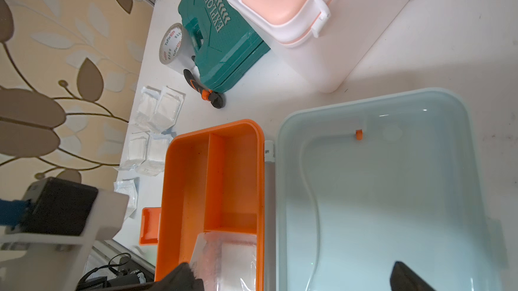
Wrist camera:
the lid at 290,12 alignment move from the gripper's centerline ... Right: 0.000 m, then up: 0.121 m.
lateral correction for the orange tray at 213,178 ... Left: 0.091 m.
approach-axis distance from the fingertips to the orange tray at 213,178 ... 0.144 m.
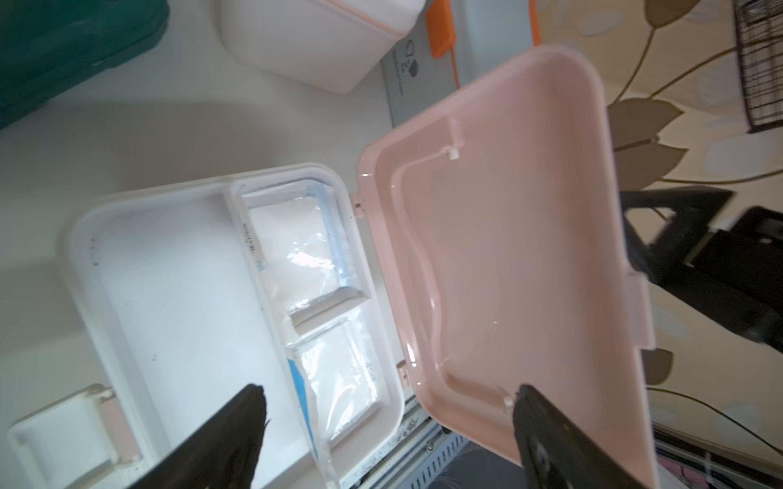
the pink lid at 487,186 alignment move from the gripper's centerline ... Right: 0.057 m, then up: 0.044 m.
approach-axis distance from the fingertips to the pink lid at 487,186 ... 0.095 m.
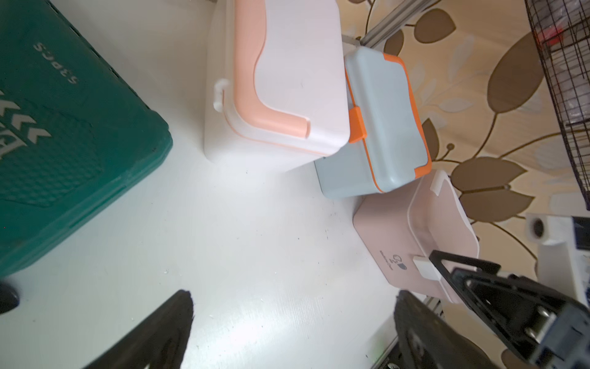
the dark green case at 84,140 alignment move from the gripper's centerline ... Left: 0.196 m, then up: 0.035 m.
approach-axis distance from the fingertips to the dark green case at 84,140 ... 0.126 m.
